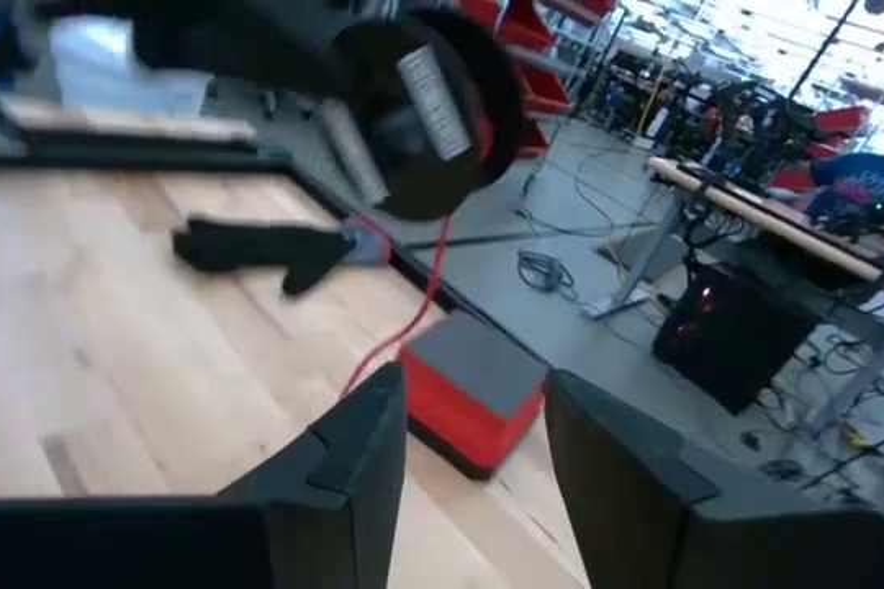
Q1. how much further forward from the jaw tips to the black glove
Round it. Spell it out.
A1. Thirty-nine centimetres.

Q2. Sideways distance, fingertips to the black glove? Round it. Spell it out.
A2. Left: eighteen centimetres.

Q3. Give me the range from the camera to the black spool. Round it. Spell it out.
A3. Seventeen centimetres.

Q4. I need to center on the black spool. Shift left or right?
A4. Left.

Q5. Where is the black spool vertically relative to where my hand is pointing, in the wrist camera image? Round it. Spell it out.
A5. Up: five centimetres.

Q6. What's the straight-line gap from fingertip to the red box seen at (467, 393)? Round it. Spell it out.
A6. Twenty-six centimetres.

